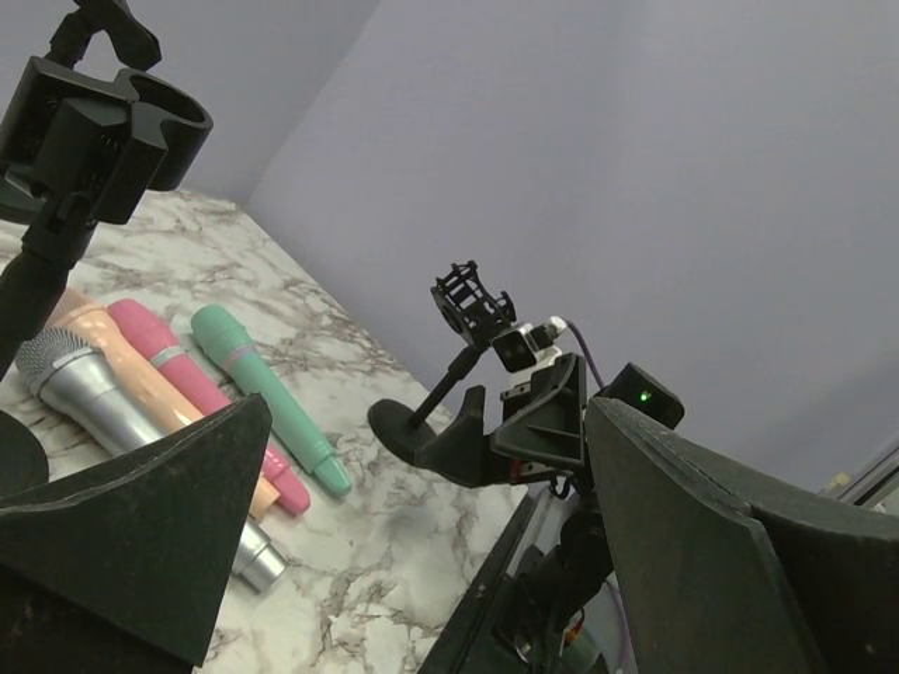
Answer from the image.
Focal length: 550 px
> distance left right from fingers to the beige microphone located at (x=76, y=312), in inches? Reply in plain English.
10.8in left, more or less.
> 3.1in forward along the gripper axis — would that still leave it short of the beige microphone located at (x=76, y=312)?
yep
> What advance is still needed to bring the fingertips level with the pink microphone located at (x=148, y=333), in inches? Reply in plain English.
About 8.5in.
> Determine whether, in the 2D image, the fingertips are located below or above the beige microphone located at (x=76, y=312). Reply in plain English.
In the 2D image, the fingertips are below the beige microphone located at (x=76, y=312).
